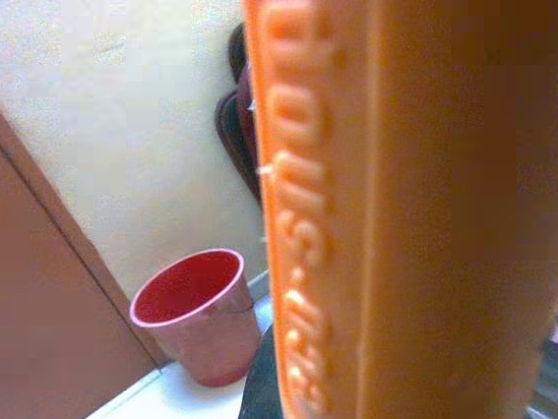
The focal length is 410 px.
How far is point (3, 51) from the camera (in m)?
0.79
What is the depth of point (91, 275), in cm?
100.8
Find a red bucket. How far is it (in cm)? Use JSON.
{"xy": [200, 335], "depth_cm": 96.7}
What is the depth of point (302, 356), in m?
0.07
